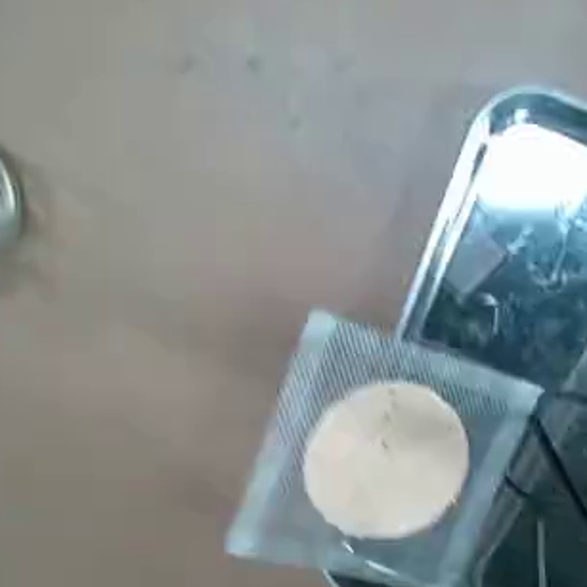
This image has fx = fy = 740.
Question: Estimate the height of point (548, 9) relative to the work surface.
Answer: approx. 0.0 inches

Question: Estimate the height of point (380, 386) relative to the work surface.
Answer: approx. 0.9 inches

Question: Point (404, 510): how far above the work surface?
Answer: approx. 0.6 inches

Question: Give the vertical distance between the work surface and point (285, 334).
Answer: approx. 0.0 inches

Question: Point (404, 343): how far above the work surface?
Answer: approx. 0.8 inches

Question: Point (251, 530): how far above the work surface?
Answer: approx. 1.5 inches

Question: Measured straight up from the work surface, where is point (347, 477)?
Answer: approx. 1.1 inches

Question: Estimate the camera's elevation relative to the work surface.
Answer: approx. 14.5 inches

